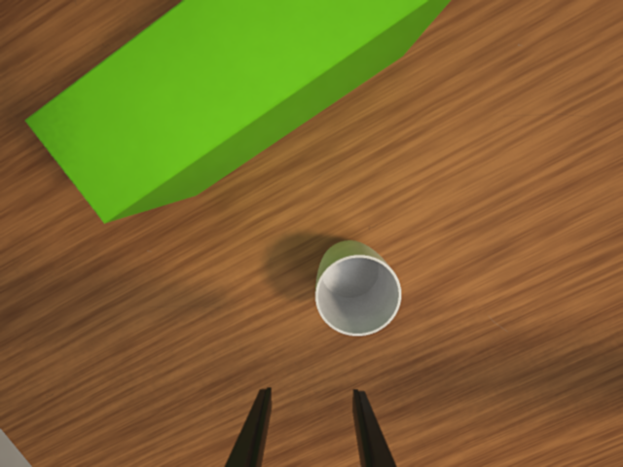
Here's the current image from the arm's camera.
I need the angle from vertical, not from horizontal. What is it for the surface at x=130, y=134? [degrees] 90
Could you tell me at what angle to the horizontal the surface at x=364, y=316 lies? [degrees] 87
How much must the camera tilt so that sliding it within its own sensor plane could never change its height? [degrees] 12
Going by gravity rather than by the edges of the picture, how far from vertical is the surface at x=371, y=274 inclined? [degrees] 90
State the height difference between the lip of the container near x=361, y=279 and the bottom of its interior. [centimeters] 4
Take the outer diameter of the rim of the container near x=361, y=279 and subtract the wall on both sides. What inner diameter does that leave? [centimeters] 4
